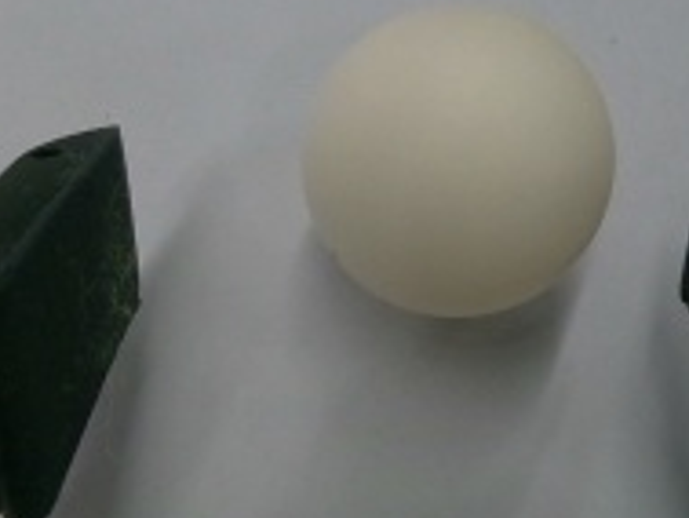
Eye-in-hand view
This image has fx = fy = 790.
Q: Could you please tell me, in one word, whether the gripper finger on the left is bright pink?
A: No
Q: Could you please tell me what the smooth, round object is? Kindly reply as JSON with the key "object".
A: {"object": "ball"}
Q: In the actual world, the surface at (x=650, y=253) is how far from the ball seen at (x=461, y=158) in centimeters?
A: 5.5 centimetres
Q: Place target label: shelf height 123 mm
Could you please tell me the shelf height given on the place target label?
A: 123 mm
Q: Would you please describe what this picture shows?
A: A smooth cream-coloured ball rests on a plain pale surface, with a dark gripper finger at the left edge and a bit of another dark part at the right edge.
